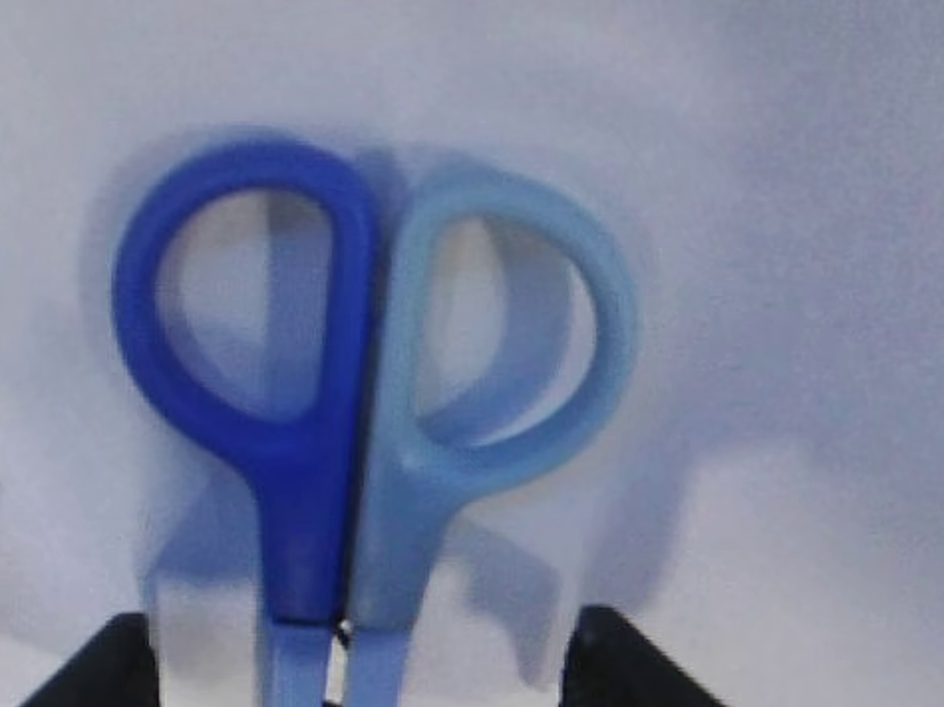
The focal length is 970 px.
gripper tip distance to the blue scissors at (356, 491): 2 cm.
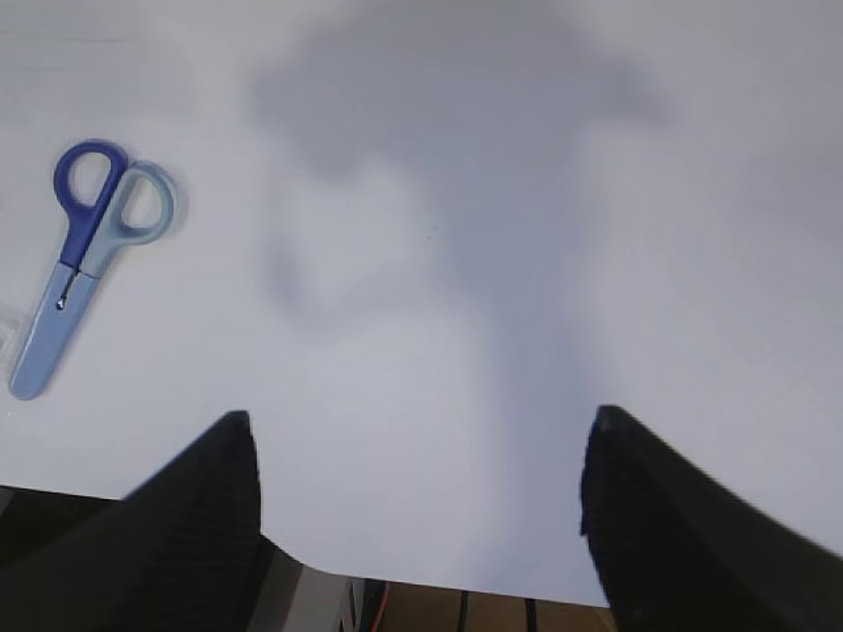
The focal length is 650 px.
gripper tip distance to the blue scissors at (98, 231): 22 cm.
